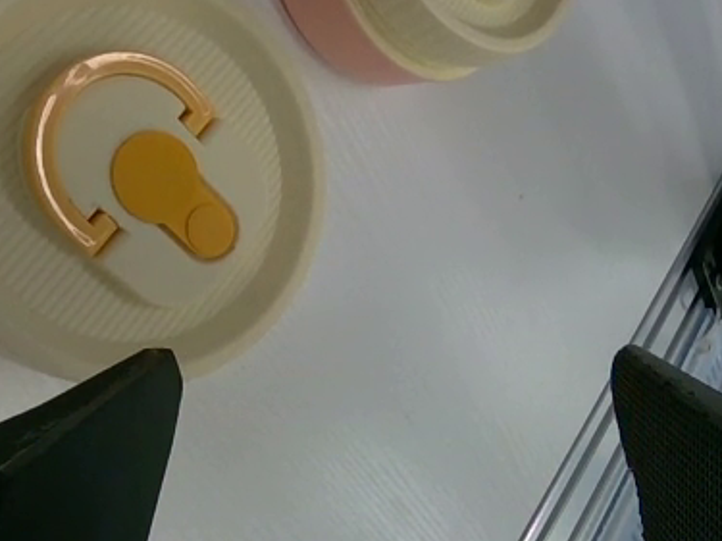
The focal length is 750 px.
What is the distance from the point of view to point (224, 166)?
219 mm

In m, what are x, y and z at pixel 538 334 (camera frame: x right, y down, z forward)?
(0.105, 0.038, 0.442)

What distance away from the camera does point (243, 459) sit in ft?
1.002

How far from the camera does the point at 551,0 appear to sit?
0.313 m

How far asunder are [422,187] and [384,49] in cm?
9.4

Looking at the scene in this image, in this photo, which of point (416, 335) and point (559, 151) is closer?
point (416, 335)

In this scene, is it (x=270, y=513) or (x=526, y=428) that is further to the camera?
(x=526, y=428)

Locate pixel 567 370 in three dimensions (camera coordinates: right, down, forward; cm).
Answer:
(12.9, 6.2, 46.5)

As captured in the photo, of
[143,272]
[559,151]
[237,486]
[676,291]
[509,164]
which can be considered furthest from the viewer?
[676,291]

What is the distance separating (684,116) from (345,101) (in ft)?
1.126

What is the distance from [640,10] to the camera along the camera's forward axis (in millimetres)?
512

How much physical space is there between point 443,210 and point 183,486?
0.599 feet

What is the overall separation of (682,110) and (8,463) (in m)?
0.568

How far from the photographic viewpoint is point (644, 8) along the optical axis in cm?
51.4

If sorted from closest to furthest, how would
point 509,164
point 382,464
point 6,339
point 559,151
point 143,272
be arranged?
point 6,339, point 143,272, point 382,464, point 509,164, point 559,151

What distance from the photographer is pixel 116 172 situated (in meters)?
0.197

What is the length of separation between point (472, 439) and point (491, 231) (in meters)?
0.113

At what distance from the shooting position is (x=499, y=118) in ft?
1.344

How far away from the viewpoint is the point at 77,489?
0.106 meters

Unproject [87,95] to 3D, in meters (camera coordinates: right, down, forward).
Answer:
(-0.069, -0.044, 0.192)

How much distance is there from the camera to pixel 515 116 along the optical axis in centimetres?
41.9

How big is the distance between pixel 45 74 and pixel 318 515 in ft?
0.726

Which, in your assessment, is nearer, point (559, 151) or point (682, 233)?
point (559, 151)
